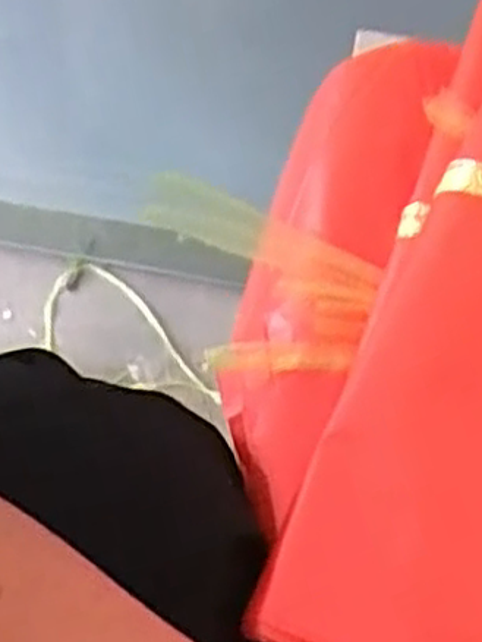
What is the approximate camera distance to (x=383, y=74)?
45.8 centimetres

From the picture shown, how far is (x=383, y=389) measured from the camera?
35.7 centimetres

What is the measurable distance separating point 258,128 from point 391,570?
2.397 feet

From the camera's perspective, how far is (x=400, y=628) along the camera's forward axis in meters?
0.317

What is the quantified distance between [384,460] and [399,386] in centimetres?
2.9

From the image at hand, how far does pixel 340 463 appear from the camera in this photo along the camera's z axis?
0.343m

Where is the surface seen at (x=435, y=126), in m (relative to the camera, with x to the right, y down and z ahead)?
(0.086, -0.085, 0.434)

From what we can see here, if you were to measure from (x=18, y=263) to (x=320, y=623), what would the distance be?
0.659 meters

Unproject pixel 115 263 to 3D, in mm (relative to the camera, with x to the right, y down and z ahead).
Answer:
(-114, -51, 909)

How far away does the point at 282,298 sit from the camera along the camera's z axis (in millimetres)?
417

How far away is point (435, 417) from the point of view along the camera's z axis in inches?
13.89

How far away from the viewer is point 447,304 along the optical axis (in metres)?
0.367

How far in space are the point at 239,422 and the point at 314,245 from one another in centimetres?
8.5

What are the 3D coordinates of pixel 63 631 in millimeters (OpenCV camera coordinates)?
(-45, 79, 245)

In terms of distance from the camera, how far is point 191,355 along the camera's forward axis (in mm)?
890

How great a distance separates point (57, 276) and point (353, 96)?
50.8 cm

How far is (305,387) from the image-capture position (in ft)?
1.296

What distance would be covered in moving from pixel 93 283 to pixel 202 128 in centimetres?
20.1
